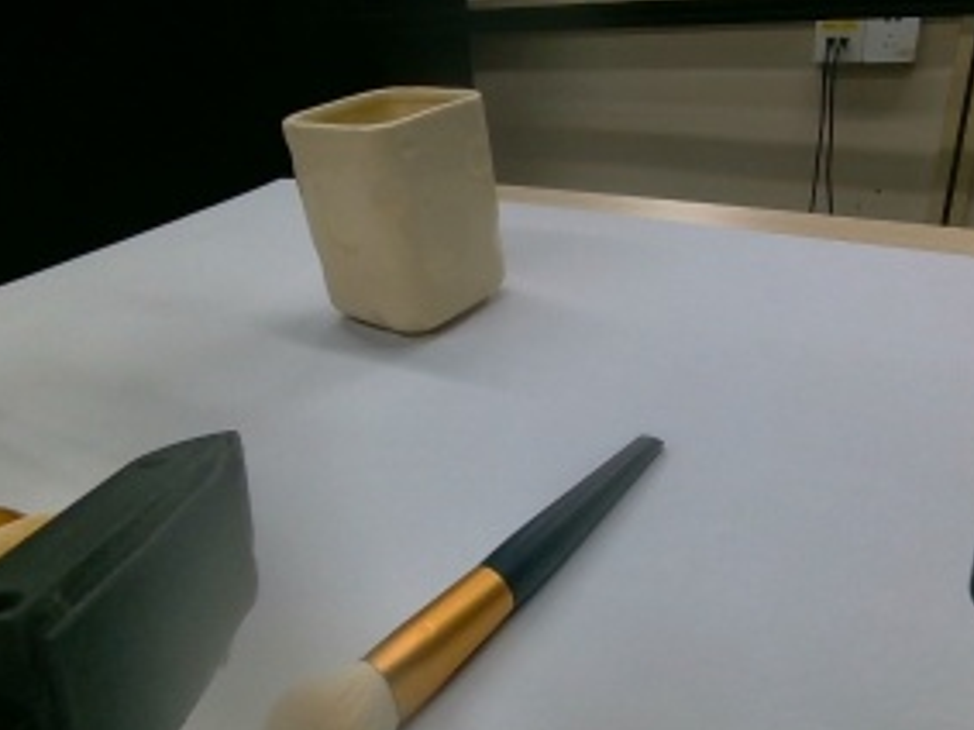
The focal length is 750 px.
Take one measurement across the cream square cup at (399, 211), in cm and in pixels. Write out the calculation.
Physical size ≈ 9.5 cm
Edges: (312, 233), (492, 188)
Size in the image = √((492 − 312)² + (233 − 188)²) = 186 px
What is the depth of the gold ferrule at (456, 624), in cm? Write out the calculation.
Physical size ≈ 4.3 cm
Edges: (389, 684), (503, 584)
Size in the image = √((503 − 389)² + (684 − 584)²) = 152 px
Depth = focal length × physical size / size in the image = 750 × 4.3 / 152 = 21.2 cm
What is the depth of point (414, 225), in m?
0.360
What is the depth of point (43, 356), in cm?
42.0
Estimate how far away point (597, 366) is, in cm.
34.7
